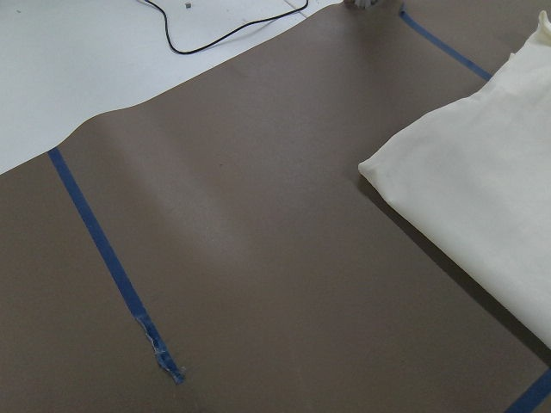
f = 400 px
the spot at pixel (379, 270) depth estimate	12 inches
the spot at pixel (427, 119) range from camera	15 inches
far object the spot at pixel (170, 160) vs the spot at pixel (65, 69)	The spot at pixel (65, 69)
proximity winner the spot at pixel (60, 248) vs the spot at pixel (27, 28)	The spot at pixel (60, 248)
